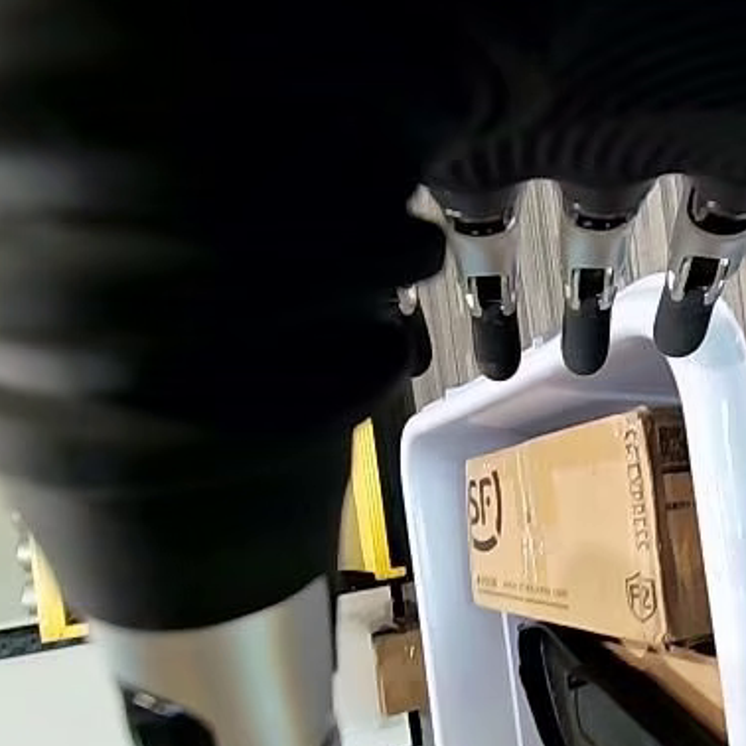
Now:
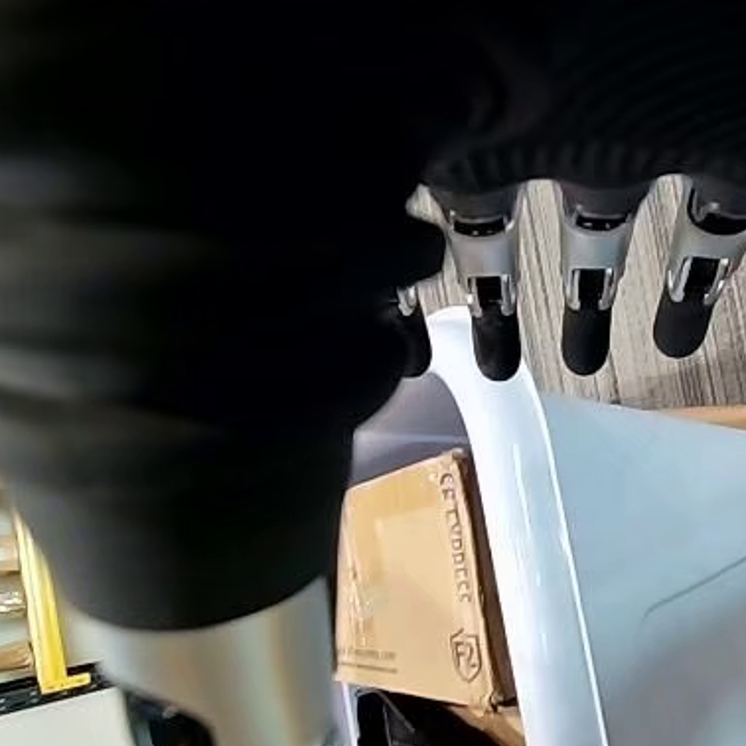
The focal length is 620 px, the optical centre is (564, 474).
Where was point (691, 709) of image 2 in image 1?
out of view
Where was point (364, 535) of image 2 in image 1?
[540, 484]
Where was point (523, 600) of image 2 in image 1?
[727, 550]
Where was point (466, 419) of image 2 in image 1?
[678, 375]
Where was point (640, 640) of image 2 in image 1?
out of view
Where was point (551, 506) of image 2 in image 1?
out of view
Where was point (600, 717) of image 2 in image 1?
out of view
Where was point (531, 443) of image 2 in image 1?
[742, 400]
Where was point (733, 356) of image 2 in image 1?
out of view
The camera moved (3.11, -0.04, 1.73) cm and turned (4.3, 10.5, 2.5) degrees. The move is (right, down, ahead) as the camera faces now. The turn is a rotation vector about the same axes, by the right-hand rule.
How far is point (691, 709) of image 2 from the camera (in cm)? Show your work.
Match in image 1: out of view, so can't triangulate
Depth ≈ 28.4 cm
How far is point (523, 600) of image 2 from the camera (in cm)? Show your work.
Match in image 1: (727, 550)
Lens distortion: small
Without the rotation = (727, 550) rotated by (-4.3, -10.5, -2.5) degrees = (615, 590)
Disparity in x = 615 - 523 = 92 px
Pixels from centre = 615 - 564 = 51 px
Depth = (focal length · move right - pixels from centre · move ahead) / disparity = (620 · 3.11 - 51 · 1.73) / 92 = (1928.2 - 88.23) / 92 = 1839.97 / 92 = 20.0 cm
